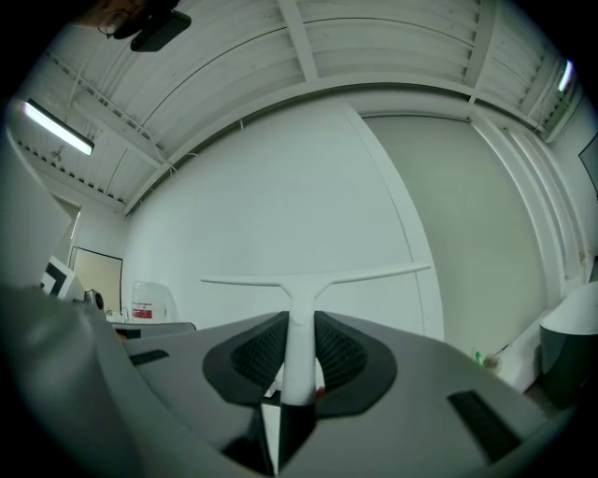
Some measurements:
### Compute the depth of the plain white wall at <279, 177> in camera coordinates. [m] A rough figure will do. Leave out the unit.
0.74

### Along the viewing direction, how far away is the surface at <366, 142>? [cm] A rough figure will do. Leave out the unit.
66

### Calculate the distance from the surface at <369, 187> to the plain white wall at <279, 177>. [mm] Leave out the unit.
471

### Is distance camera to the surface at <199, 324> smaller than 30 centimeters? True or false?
false

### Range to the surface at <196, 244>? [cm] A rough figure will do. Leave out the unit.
80

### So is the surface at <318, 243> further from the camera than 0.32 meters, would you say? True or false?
true

